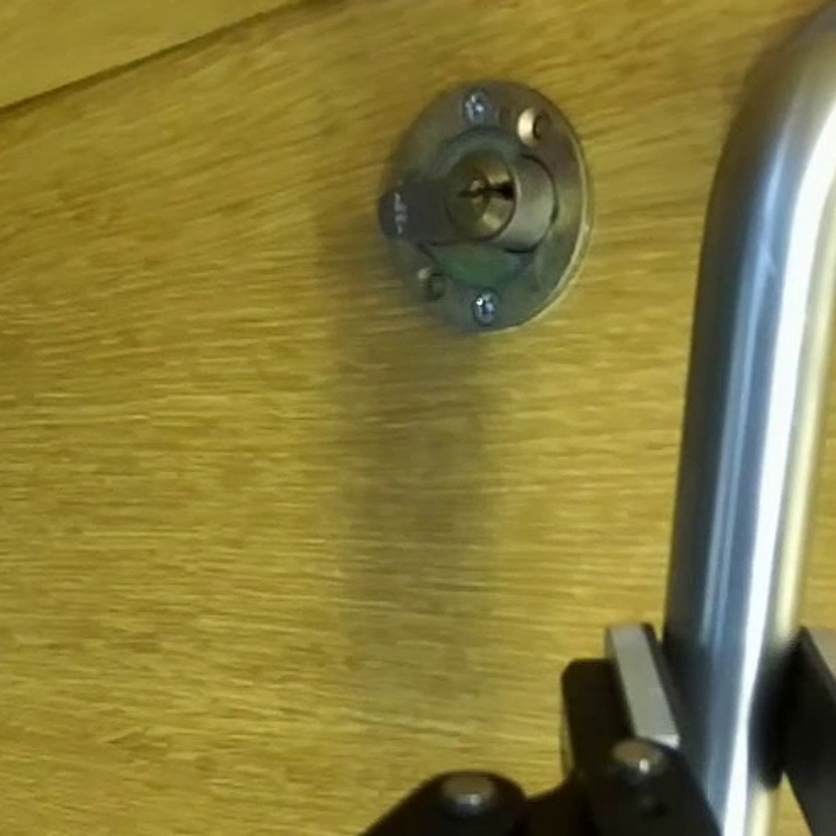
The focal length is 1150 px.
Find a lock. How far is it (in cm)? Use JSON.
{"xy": [487, 176], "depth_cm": 21.3}
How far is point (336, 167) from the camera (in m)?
0.26
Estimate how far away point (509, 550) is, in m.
0.24
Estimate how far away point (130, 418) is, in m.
0.30
